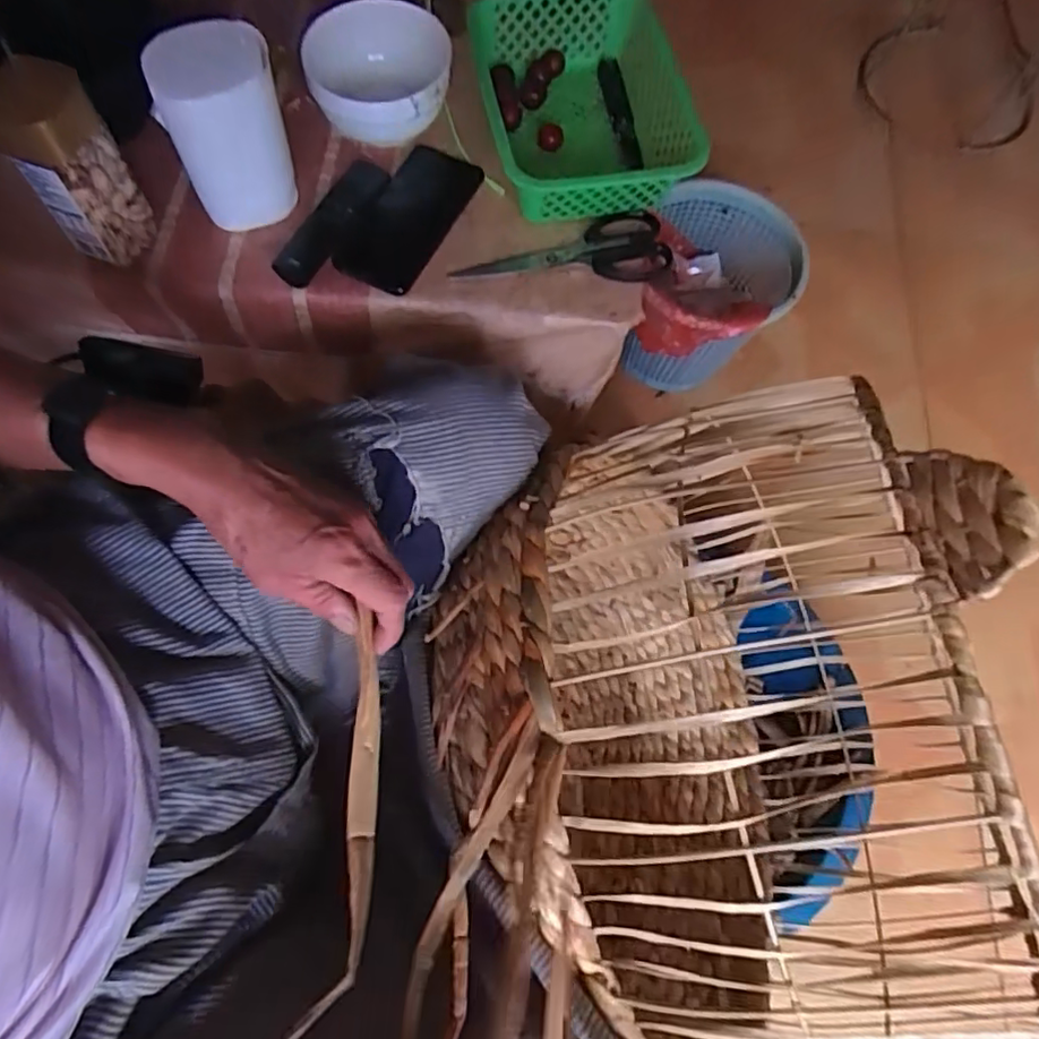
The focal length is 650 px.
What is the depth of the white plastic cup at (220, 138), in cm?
56.5
